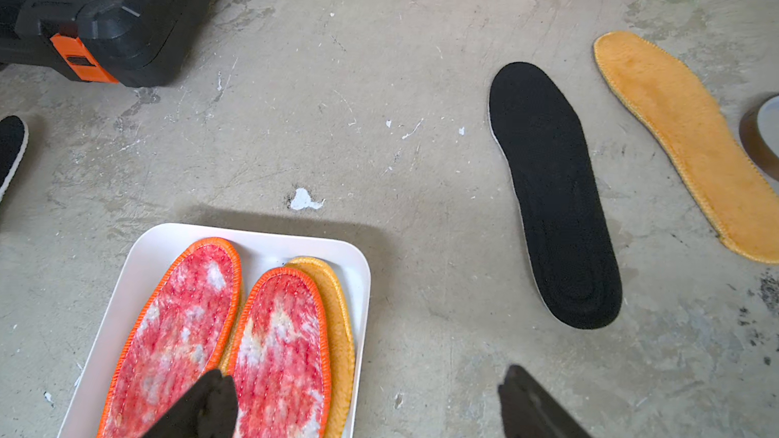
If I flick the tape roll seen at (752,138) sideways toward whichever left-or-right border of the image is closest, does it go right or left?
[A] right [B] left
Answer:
A
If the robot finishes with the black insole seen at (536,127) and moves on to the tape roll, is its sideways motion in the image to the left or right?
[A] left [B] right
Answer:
B
